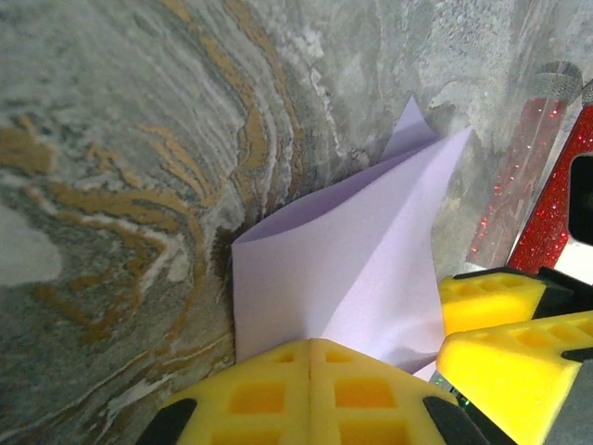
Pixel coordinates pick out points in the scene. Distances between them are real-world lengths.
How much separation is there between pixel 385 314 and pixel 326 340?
4.3 centimetres

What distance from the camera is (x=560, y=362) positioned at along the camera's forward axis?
0.369ft

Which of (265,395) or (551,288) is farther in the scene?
(551,288)

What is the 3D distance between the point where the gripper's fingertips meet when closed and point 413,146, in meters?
0.067

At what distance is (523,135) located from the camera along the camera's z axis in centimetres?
22.5

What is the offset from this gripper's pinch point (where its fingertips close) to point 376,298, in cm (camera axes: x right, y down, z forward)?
(2.2, -1.1, 2.0)

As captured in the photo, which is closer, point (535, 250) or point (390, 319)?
point (390, 319)

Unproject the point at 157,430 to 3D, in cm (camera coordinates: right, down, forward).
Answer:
(-2.2, 3.2, 5.6)

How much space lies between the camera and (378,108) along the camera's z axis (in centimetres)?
8.4

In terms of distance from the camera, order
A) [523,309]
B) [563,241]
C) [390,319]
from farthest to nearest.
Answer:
1. [563,241]
2. [523,309]
3. [390,319]

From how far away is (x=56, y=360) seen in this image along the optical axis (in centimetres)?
4.6

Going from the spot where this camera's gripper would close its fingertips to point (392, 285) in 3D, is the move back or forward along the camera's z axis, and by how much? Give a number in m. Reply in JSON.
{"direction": "forward", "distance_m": 0.026}

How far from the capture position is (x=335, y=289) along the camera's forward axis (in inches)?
3.63

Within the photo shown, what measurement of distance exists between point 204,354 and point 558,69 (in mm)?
282

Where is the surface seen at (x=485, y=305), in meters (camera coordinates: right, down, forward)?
(0.080, 0.036, 0.157)

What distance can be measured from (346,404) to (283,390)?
0.043 feet

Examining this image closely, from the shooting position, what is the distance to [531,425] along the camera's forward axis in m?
0.117

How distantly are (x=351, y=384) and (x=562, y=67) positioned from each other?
278 mm

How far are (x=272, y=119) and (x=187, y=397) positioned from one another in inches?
2.02

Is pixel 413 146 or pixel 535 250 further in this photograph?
pixel 535 250

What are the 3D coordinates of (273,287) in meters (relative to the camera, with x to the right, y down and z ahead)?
(-0.006, 0.013, 0.074)

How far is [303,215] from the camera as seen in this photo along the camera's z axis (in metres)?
0.073

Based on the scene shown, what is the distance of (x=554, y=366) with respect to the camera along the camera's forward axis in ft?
0.367

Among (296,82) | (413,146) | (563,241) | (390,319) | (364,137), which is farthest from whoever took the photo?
(563,241)

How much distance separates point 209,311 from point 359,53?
2.25 inches

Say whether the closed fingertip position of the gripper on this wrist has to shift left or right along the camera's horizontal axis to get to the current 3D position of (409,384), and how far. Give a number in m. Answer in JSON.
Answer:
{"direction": "right", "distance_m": 0.019}

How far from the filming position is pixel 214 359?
0.070 metres
